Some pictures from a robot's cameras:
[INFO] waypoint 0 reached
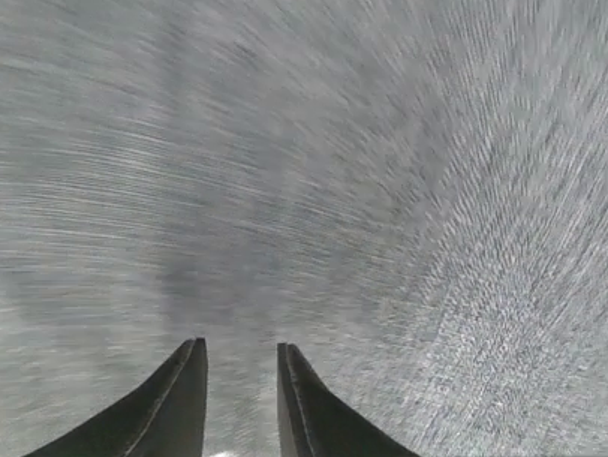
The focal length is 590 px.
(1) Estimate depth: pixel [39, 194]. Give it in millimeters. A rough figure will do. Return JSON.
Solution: {"value_mm": 143}
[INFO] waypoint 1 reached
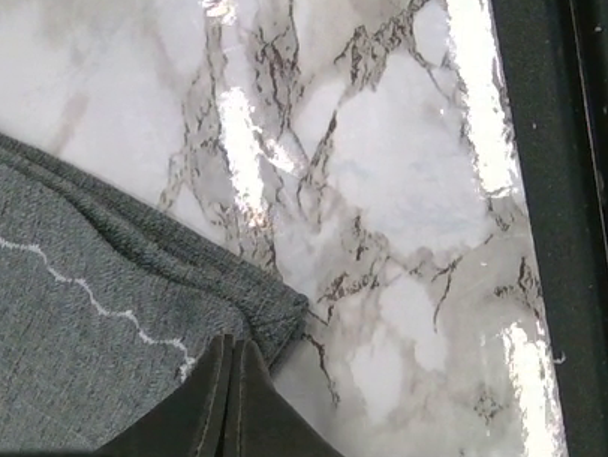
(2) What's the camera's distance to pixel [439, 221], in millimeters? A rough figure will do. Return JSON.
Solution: {"value_mm": 168}
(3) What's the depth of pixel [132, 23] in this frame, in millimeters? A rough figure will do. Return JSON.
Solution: {"value_mm": 184}
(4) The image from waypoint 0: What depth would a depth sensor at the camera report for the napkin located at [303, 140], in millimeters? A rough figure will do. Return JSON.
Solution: {"value_mm": 138}
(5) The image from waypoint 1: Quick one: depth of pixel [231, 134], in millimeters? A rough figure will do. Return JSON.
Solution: {"value_mm": 177}
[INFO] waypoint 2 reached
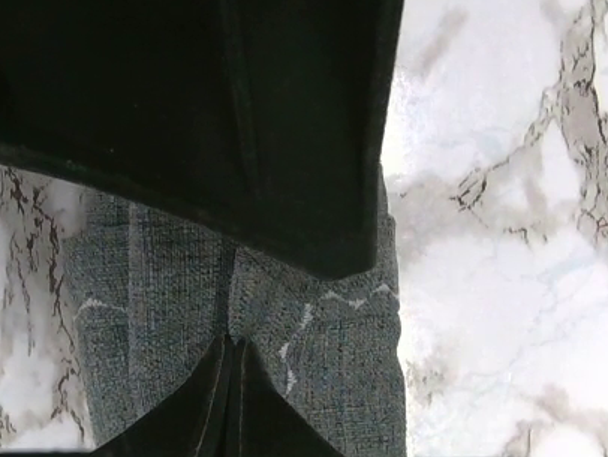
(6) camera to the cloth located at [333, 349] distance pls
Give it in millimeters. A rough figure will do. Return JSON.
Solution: {"value_mm": 165}
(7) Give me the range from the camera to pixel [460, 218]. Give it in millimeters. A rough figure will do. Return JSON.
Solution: {"value_mm": 187}
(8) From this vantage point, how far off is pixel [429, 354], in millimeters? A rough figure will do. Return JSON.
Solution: {"value_mm": 185}
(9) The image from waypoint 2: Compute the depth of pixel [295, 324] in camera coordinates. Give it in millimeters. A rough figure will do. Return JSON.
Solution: {"value_mm": 162}
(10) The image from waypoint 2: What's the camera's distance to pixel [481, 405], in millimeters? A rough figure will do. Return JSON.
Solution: {"value_mm": 187}
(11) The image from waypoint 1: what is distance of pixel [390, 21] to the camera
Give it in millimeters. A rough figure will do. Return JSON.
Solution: {"value_mm": 175}
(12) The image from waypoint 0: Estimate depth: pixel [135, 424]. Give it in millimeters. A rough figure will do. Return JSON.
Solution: {"value_mm": 87}
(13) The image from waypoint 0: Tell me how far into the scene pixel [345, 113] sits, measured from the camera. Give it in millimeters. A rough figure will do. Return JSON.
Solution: {"value_mm": 136}
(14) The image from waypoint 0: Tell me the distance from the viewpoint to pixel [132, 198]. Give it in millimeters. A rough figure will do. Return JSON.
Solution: {"value_mm": 144}
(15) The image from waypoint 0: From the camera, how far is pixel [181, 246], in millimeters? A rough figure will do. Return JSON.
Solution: {"value_mm": 151}
